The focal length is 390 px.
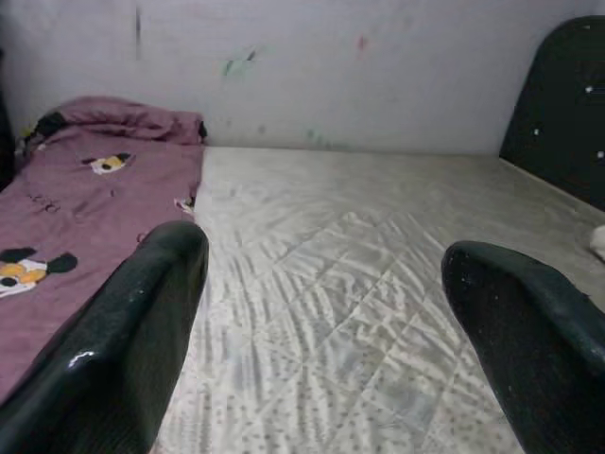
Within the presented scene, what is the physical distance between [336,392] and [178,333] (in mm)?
494

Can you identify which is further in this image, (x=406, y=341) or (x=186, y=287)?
(x=406, y=341)

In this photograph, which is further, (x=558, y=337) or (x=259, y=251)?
(x=259, y=251)

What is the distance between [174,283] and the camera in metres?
0.076

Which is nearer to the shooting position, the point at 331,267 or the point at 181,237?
the point at 181,237

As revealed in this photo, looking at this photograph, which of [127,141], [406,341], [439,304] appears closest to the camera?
[406,341]

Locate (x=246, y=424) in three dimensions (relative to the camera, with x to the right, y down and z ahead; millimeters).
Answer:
(-72, 244, 473)

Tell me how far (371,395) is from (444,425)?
10.0 centimetres

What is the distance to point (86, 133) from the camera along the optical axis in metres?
1.148

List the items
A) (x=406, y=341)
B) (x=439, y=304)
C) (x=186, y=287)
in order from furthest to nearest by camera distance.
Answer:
1. (x=439, y=304)
2. (x=406, y=341)
3. (x=186, y=287)

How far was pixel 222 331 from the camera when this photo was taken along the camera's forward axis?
1.965 feet

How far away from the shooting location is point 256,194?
1.040 metres

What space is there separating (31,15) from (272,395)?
1226 mm

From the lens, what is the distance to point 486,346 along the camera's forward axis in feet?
0.278

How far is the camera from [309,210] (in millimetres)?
991

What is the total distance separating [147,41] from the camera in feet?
3.833

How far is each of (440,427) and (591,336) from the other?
0.517 meters

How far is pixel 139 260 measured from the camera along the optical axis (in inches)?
2.99

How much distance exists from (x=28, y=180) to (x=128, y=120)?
1.203 ft

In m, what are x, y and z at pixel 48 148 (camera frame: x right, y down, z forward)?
(-0.725, -0.223, 1.082)

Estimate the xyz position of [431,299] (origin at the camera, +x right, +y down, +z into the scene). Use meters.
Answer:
(0.241, 0.138, 0.728)

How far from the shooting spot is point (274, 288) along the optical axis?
70.5 centimetres

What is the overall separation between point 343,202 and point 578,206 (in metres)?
0.819
